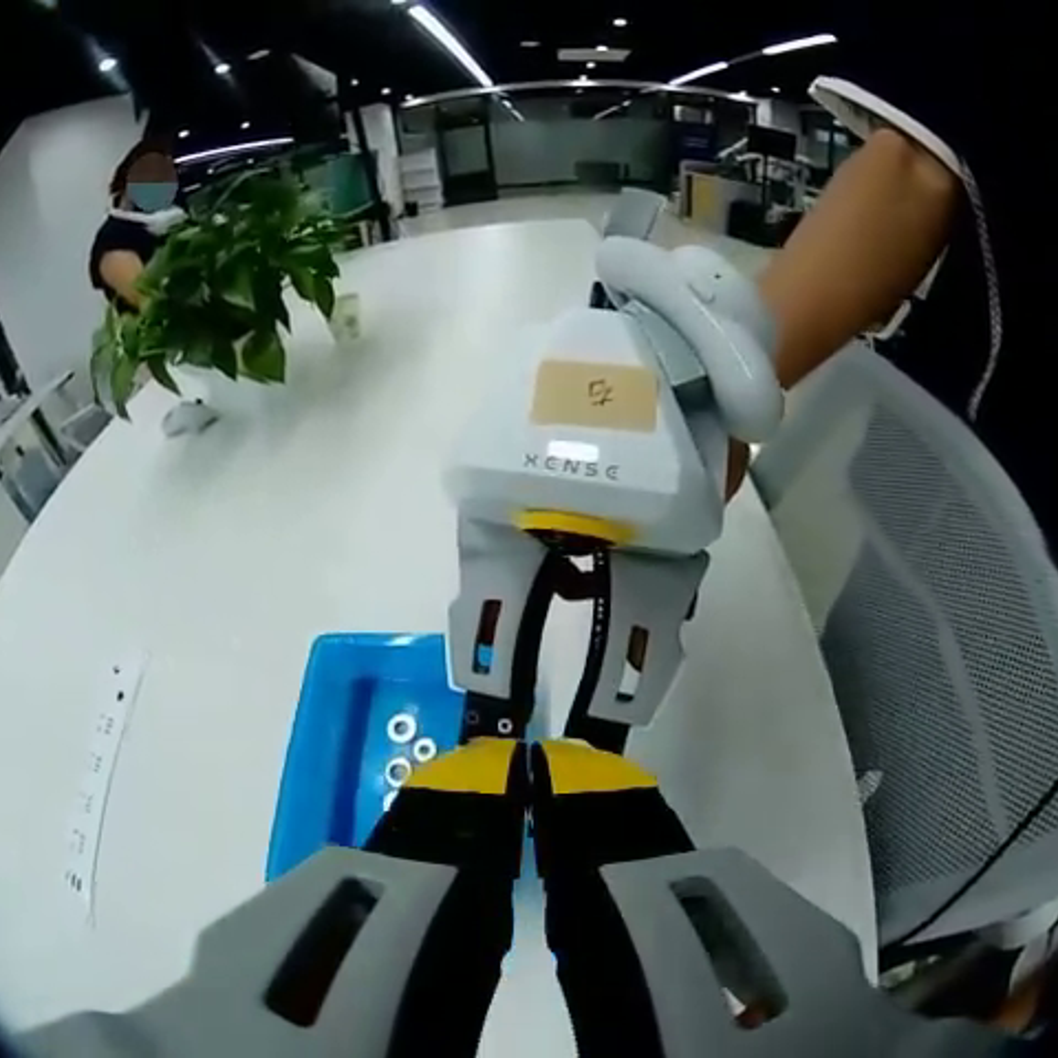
- Would the blue container seen at (366, 682) be on the right or left hand side of a person facing the camera head-on?
- right
- To slide the blue container seen at (366, 682) away from the centre of the photo, which side of it should I push, right or left?
- right
